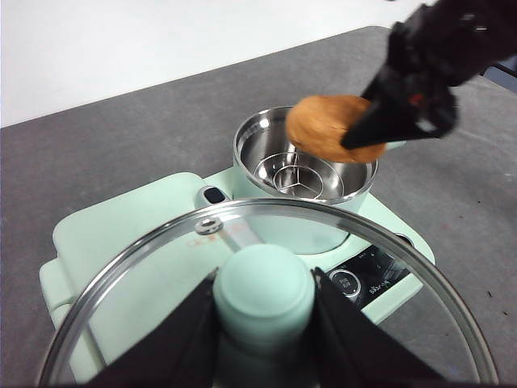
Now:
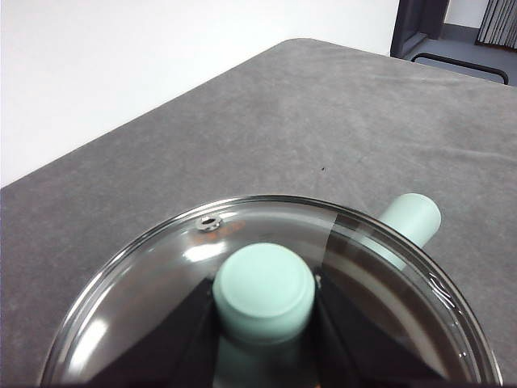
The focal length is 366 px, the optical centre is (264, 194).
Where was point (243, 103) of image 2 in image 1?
[324, 65]
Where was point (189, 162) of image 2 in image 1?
[280, 93]
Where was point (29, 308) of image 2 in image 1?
[187, 142]
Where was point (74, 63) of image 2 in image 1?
[228, 13]
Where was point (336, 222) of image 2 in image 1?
moved
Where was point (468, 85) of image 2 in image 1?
[494, 92]
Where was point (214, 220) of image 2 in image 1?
moved
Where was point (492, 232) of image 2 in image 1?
[454, 177]
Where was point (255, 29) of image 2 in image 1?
[348, 13]
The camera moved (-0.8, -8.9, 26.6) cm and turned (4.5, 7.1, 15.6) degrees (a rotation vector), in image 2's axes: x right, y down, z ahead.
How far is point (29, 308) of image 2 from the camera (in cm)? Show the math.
Match in image 1: (187, 142)
Lens distortion: small
Corrected for the turn = (187, 142) rotated by (-4.5, -7.1, -15.6) degrees = (132, 199)
Disparity in y = 199 - 308 = -109 px
Pixels from centre = 199 - 194 = 5 px
Depth = (focal length * move down - pixels from centre * move ahead) / disparity = (366 * (-8.9) - 5 * 26.6) / (-109) = (-3257.4 - 133) / (-109) = -3390.4 / (-109) = 31.1 cm
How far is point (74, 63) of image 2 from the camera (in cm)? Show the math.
Match in image 1: (228, 13)
Lens distortion: small
Corrected for the turn = (228, 13) rotated by (-4.5, -7.1, -15.6) degrees = (140, 65)
Disparity in x = 140 - 74 = 66 px
Pixels from centre = 140 - 264 = -124 px
Depth = (focal length * move right - pixels from centre * move ahead) / disparity = (366 * (-0.8) - (-124) * 26.6) / 66 = (-292.8 - (-3298.4)) / 66 = 3005.6 / 66 = 45.5 cm
